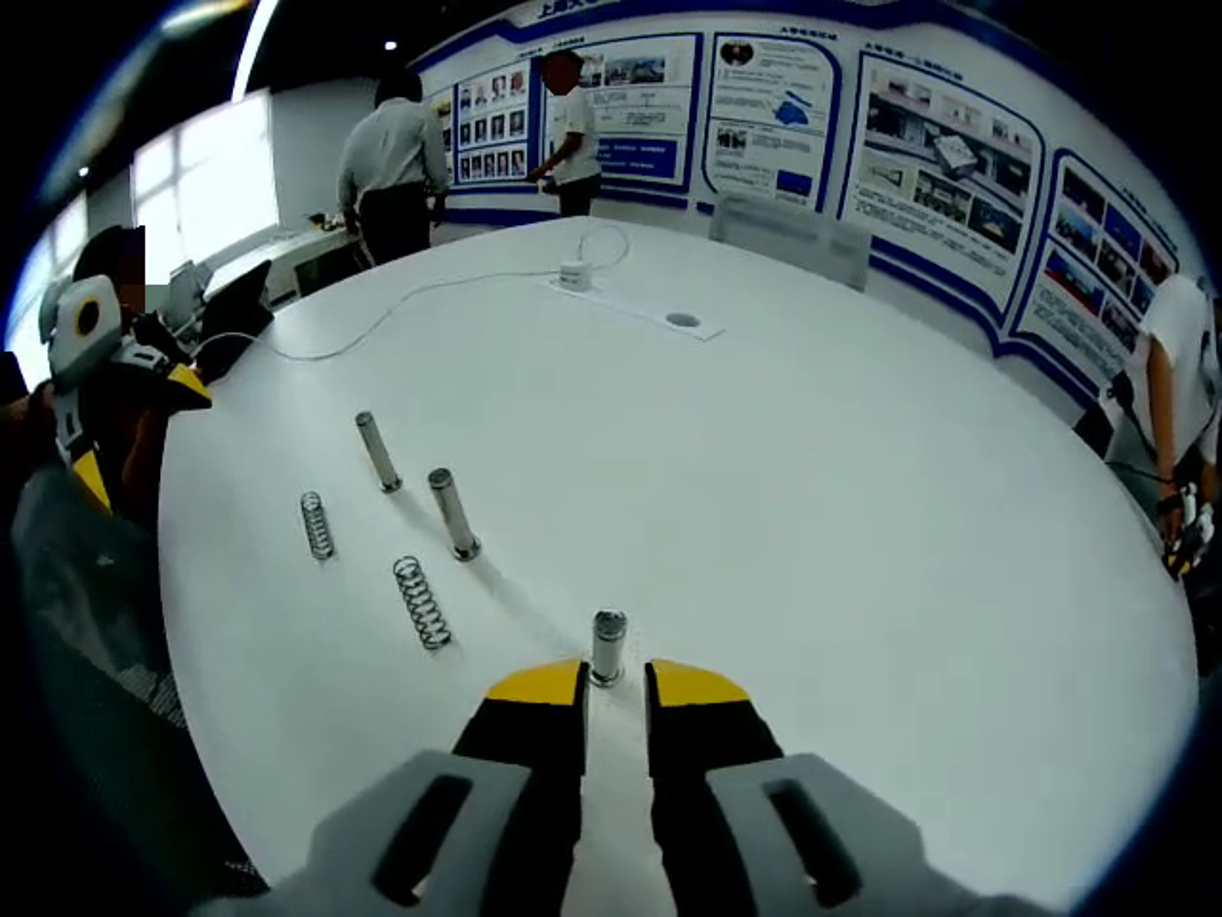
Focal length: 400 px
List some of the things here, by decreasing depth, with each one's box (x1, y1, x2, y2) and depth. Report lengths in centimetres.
- white chair: [708, 195, 871, 290]; 80.9 cm
- white power adapter: [559, 260, 592, 292]; 49.0 cm
- silver metal pin: [428, 468, 481, 562]; 20.4 cm
- metal coil spring: [300, 491, 334, 560]; 20.3 cm
- silver metal pin: [355, 411, 403, 493]; 20.0 cm
- metal coil spring: [393, 556, 453, 651]; 17.4 cm
- silver metal pin: [590, 609, 628, 688]; 12.7 cm

